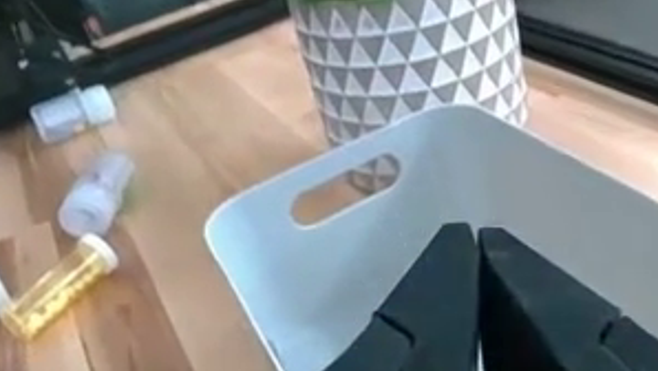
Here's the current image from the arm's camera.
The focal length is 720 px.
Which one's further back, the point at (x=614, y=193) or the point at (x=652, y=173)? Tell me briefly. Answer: The point at (x=652, y=173) is further away.
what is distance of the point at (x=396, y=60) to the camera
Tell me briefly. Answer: That's 0.373 m.
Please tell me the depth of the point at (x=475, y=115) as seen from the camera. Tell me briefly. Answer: The point at (x=475, y=115) sits about 0.330 m away.
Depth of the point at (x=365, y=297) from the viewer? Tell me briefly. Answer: 0.356 m, roughly.
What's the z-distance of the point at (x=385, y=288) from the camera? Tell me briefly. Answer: 0.360 m from the camera.
